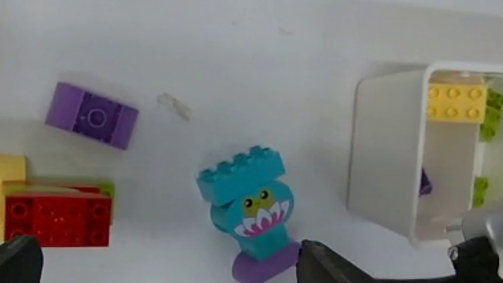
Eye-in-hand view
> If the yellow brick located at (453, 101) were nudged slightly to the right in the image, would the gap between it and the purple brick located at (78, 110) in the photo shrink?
no
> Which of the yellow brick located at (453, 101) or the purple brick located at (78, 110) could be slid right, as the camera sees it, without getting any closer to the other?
the yellow brick
